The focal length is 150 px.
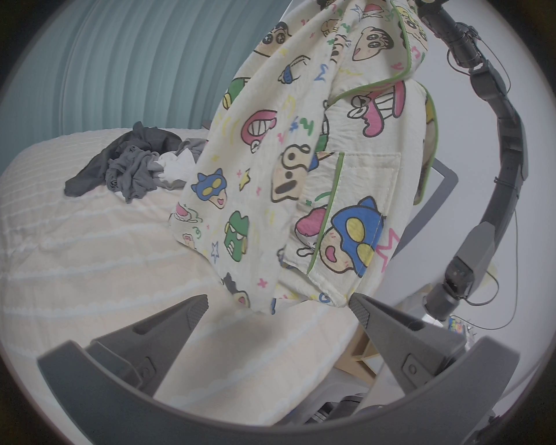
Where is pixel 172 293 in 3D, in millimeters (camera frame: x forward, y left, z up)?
(195, 167, -113)

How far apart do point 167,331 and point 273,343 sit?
0.21 meters

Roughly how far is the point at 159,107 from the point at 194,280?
1.48 meters

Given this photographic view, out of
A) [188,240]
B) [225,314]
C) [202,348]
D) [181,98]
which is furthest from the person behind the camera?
[181,98]

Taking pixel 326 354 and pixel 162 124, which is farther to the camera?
pixel 162 124

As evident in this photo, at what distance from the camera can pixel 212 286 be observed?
0.768 feet

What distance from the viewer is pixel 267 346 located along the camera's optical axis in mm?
191

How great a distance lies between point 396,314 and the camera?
0.05 metres

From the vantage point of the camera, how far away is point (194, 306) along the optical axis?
0.07 meters

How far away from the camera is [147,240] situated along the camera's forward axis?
0.23 meters

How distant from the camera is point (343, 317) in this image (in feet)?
0.92

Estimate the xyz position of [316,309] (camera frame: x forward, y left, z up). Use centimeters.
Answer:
(27.1, -7.9, -17.6)

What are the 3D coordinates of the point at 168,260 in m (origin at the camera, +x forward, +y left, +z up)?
(0.231, 0.197, -0.069)

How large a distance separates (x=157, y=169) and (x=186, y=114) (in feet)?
3.94

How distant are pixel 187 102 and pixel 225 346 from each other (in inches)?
64.43

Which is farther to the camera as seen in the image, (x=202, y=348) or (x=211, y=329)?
(x=211, y=329)

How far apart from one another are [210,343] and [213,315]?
0.04 m

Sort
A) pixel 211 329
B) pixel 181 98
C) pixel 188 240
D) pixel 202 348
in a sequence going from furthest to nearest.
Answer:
pixel 181 98, pixel 188 240, pixel 211 329, pixel 202 348

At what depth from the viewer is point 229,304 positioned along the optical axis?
22.3 centimetres

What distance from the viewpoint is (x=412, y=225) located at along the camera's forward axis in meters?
0.51

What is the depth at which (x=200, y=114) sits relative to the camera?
1160mm

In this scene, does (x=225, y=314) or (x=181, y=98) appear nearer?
(x=225, y=314)

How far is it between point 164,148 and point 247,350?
2.043 feet
